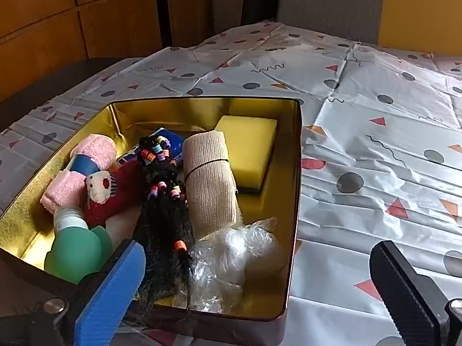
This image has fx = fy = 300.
From this photo, how wide is the beige roll in cm? Answer: 4.3 centimeters.
the depth at the beige roll in cm? Answer: 24.6 centimeters.
In this picture, how far from the camera is the yellow sponge in cm? Answer: 33.1 centimeters.
